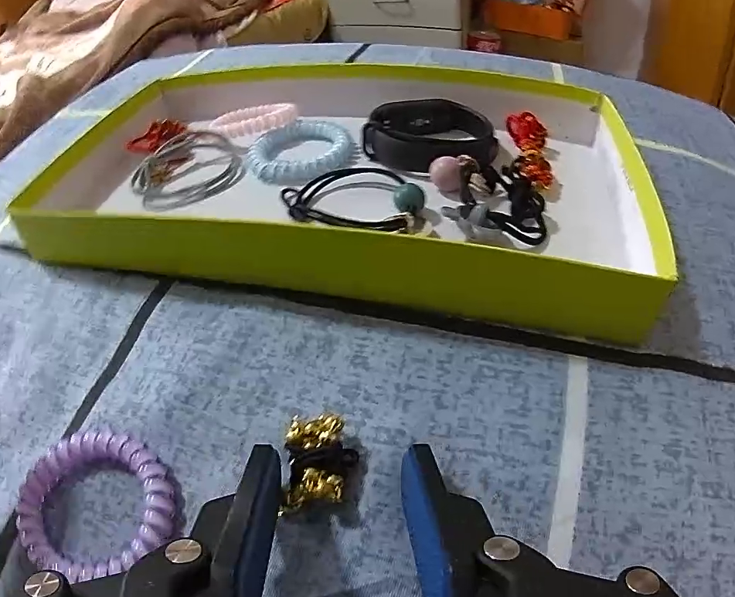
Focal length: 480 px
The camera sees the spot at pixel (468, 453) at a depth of 126 mm.
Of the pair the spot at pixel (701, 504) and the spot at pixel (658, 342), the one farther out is the spot at pixel (658, 342).
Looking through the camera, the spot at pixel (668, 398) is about 131 mm away.
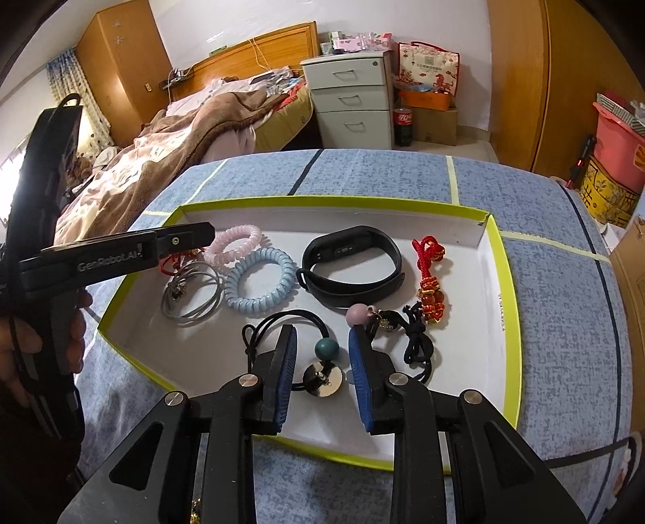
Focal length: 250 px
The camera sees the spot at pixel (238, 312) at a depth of 163 mm.
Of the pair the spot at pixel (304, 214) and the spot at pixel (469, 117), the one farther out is the spot at pixel (469, 117).
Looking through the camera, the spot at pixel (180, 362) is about 146 mm away.
